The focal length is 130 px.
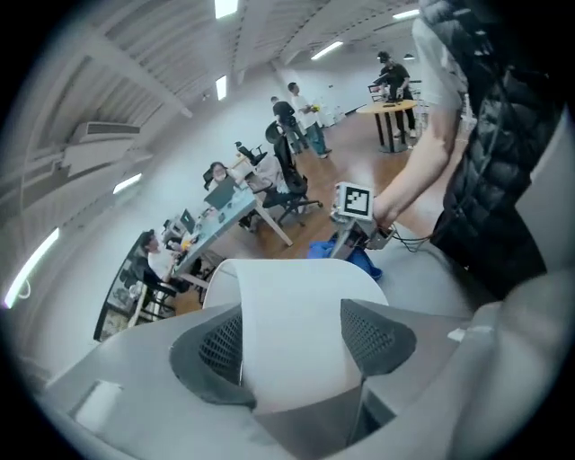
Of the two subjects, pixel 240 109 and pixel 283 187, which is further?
pixel 240 109

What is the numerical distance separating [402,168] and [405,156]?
0.361m

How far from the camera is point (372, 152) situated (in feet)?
6.676

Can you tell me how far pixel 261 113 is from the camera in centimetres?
322.4

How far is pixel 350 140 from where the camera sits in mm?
2656

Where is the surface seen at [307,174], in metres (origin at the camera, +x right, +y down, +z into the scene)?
(0.318, -1.116, 2.525)

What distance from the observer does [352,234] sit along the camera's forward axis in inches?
10.14

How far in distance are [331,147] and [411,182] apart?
10.745ft

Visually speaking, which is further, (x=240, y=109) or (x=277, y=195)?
(x=240, y=109)

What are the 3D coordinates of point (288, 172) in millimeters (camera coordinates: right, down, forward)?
(-26, -615, 1350)

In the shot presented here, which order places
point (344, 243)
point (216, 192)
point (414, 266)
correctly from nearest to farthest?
point (344, 243) → point (414, 266) → point (216, 192)

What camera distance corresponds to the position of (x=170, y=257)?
1.320m

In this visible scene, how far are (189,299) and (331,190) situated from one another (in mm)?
3074

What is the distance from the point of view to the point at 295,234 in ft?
5.682

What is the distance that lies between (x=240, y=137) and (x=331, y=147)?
2.583 metres

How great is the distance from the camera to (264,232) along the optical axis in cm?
206.9

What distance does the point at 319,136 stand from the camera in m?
2.405

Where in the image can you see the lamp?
(296,332)
